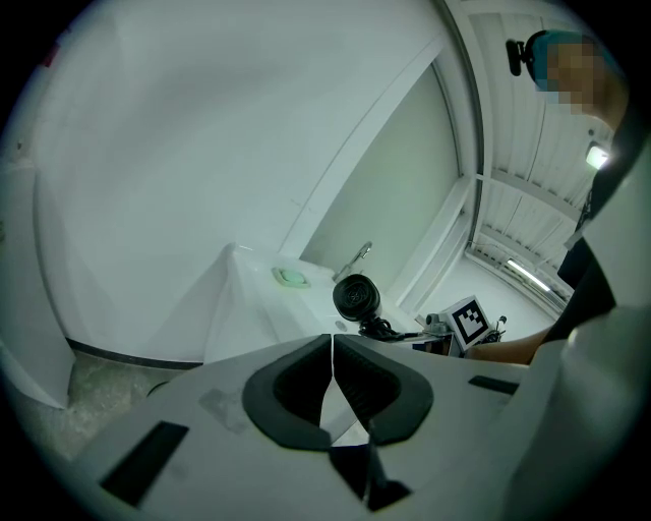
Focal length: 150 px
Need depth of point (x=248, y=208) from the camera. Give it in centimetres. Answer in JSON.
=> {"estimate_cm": 41.0}
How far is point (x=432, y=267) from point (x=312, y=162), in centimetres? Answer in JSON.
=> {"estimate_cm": 279.8}
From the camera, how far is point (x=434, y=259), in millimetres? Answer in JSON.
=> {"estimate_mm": 2414}
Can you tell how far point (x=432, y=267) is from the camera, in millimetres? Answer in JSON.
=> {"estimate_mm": 2418}
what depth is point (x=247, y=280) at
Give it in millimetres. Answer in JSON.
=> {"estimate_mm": 353}
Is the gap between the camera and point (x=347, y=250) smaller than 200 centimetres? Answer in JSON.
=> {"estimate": true}
